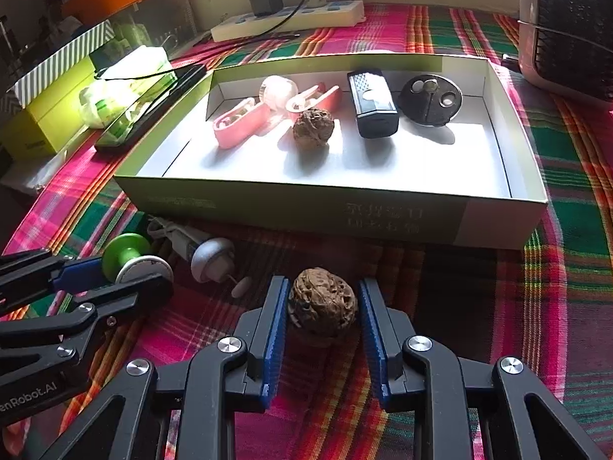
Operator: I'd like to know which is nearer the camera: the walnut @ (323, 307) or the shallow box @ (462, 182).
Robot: The walnut.
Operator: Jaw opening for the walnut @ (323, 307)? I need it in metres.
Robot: 0.025m.
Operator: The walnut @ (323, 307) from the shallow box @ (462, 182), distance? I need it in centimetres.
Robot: 11.1cm.
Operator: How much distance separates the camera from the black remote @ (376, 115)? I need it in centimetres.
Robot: 18.2cm.
